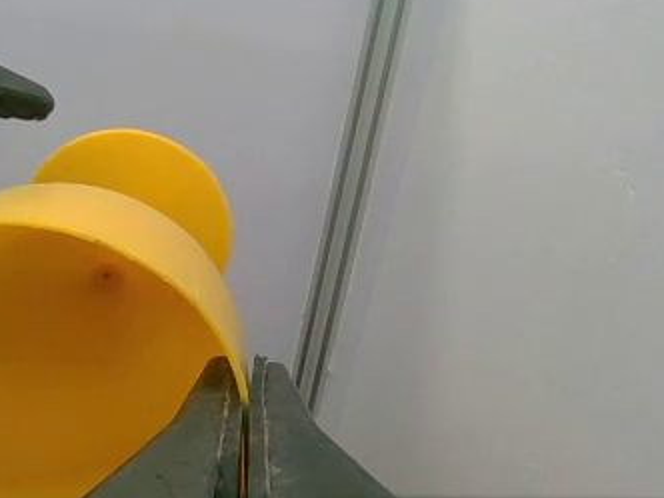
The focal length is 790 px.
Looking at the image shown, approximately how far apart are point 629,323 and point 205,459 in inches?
22.92

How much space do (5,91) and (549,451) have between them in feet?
1.94

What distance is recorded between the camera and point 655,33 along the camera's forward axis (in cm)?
61.0

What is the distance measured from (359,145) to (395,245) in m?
0.11

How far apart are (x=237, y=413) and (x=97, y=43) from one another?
0.61 meters

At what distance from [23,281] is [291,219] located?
0.68 metres

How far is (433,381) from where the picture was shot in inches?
30.70

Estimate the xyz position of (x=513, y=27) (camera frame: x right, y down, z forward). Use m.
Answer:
(0.156, -0.192, 0.708)

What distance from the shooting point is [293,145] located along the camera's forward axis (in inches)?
31.77

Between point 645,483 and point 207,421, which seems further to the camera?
point 645,483

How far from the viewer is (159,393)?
0.18 meters

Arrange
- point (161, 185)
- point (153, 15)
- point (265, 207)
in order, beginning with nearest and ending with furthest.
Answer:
point (161, 185)
point (153, 15)
point (265, 207)

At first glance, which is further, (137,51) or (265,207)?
(265,207)

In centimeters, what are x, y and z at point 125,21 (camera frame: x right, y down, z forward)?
(-17.7, -19.4, 66.3)

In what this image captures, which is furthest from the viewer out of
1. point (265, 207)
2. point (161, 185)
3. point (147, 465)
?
point (265, 207)

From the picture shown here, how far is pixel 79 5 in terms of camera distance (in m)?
0.64

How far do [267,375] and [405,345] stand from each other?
0.69 m

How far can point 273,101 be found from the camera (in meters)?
0.78

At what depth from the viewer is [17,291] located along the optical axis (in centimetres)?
16.2

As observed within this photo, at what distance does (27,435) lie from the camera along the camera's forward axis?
0.542 feet

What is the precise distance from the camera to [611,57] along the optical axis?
637 mm

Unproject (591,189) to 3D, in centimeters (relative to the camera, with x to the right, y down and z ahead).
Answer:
(20.4, -4.7, 64.8)

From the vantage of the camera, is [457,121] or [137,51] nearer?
[137,51]
